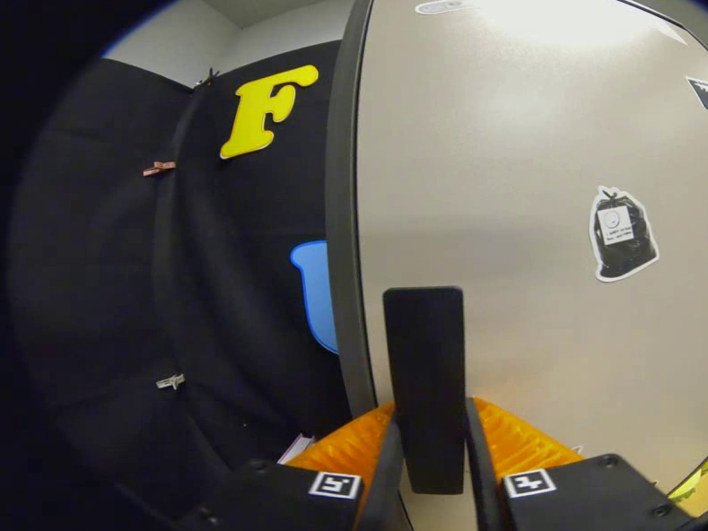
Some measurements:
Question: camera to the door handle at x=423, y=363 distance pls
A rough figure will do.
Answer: 11 centimetres

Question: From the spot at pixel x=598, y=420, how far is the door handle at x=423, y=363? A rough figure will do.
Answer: 14 centimetres

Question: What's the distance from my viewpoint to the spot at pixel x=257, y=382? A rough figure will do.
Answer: 73 centimetres

